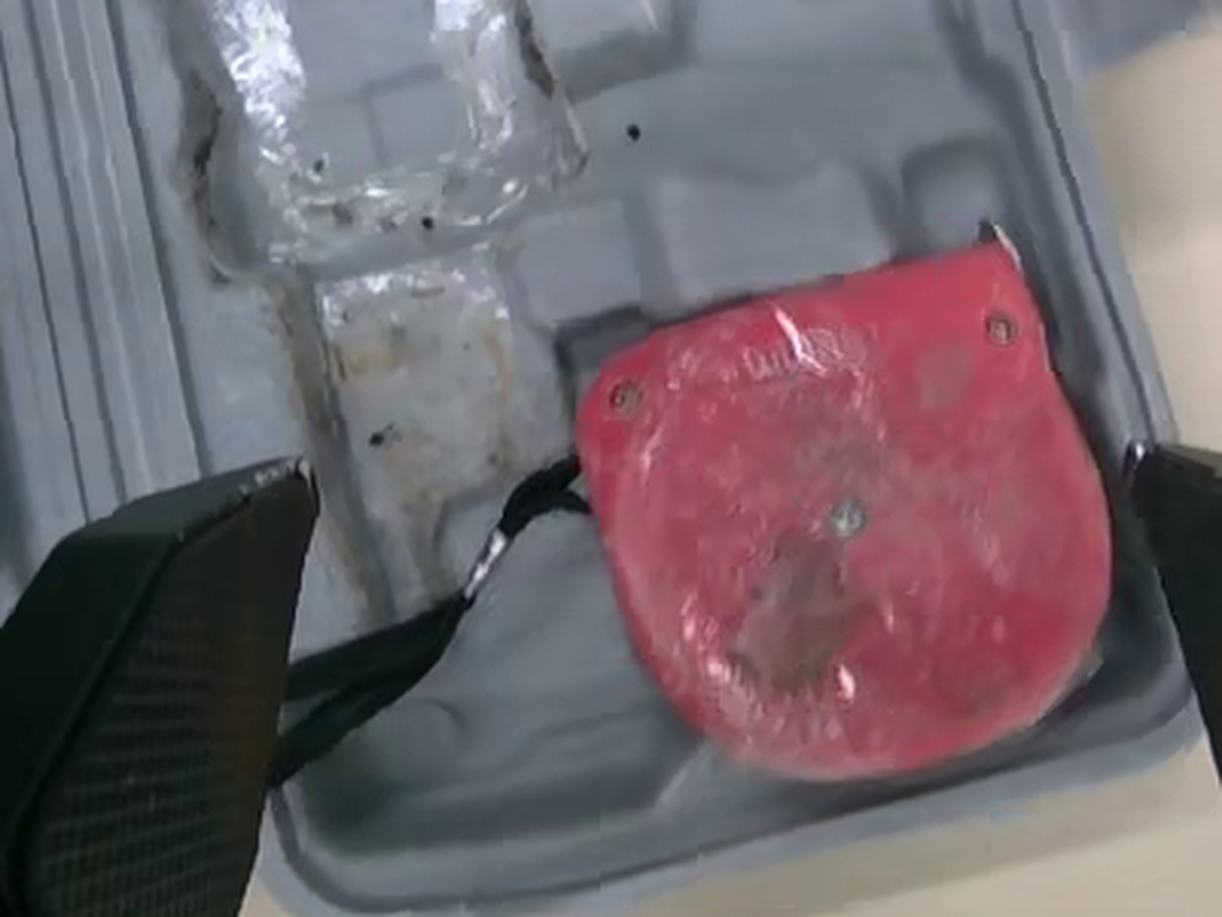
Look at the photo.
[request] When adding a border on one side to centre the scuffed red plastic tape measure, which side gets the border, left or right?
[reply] right
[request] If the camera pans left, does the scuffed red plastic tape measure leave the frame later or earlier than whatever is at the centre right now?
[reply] earlier
